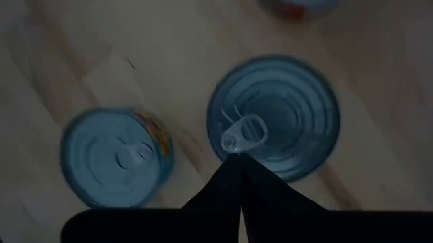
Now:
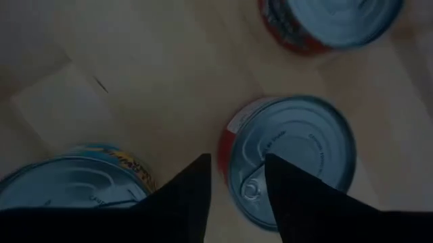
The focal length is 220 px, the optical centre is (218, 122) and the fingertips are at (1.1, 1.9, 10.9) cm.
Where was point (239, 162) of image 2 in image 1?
[218, 118]
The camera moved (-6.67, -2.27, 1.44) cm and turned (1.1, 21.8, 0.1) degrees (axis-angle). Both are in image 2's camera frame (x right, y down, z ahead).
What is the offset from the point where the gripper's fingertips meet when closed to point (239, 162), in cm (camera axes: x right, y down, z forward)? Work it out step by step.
In image 1: (218, 118)
Lens distortion: small
Corrected for the turn = (218, 118) rotated by (-1.1, -21.8, -0.1) degrees = (130, 122)
Shift in x = 130 - 239 = -109 px
Pixels from centre = 130 - 218 = -88 px
Depth = (focal length * move right - pixels from centre * move ahead) / shift = (220 * (-6.67) - (-88) * 1.44) / (-109) = (-1467.4 - (-126.72)) / (-109) = -1340.68 / (-109) = 12.3 cm
Right of the camera = (x - centre x) * depth / focal length = (239 - 218) * 12.3 / 220 = 1.2 cm
Down from the camera = (y - centre y) * depth / focal length = (162 - 122) * 12.3 / 220 = 2.2 cm
From the fingertips = (right, down, depth) - fingertips = (1.2, 2.2, 12.3) - (1.1, 1.9, 10.9) = (0.1, 0.3, 1.4) cm
If I closed now, would that point be between the fingertips? maybe
